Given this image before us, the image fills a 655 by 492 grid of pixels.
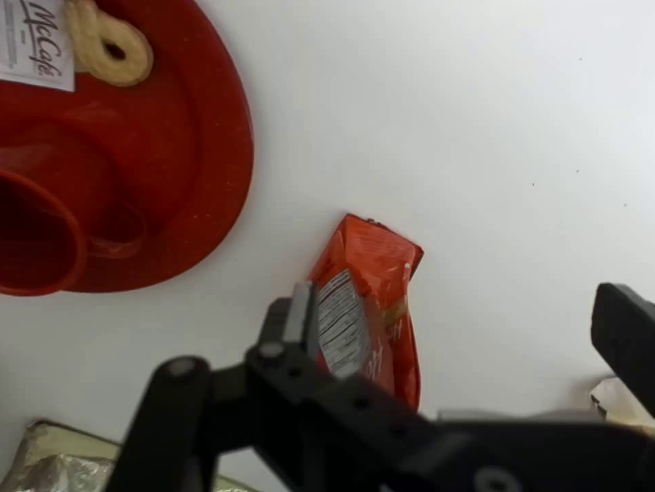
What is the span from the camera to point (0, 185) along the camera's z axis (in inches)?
13.69

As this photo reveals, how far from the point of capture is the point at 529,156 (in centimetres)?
35.6

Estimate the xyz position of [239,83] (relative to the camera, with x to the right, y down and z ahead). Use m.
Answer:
(-0.056, -0.105, 0.328)

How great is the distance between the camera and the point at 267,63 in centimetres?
32.8

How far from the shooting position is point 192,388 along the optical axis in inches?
4.12

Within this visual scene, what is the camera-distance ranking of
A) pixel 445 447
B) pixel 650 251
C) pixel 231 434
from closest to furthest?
1. pixel 445 447
2. pixel 231 434
3. pixel 650 251

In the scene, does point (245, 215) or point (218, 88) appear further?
point (245, 215)

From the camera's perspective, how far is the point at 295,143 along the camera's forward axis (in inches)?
14.05

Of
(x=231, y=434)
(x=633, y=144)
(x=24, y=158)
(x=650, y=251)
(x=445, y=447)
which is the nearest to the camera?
(x=445, y=447)

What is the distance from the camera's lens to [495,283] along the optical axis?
41.9 cm

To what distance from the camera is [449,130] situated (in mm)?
348

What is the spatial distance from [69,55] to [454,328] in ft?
1.176

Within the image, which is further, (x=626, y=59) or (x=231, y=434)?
(x=626, y=59)

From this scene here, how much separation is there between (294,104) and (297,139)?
25mm

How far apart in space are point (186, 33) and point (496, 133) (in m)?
0.214

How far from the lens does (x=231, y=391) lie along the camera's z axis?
0.113 m

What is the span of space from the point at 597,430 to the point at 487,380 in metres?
0.417

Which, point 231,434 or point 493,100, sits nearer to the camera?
point 231,434

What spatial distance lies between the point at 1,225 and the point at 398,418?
35.1 centimetres

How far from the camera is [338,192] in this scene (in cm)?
37.7

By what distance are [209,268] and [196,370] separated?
0.315m

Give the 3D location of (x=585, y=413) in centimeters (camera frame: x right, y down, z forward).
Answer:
(26.9, 17.4, 50.5)

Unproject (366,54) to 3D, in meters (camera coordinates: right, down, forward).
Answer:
(0.026, -0.124, 0.323)
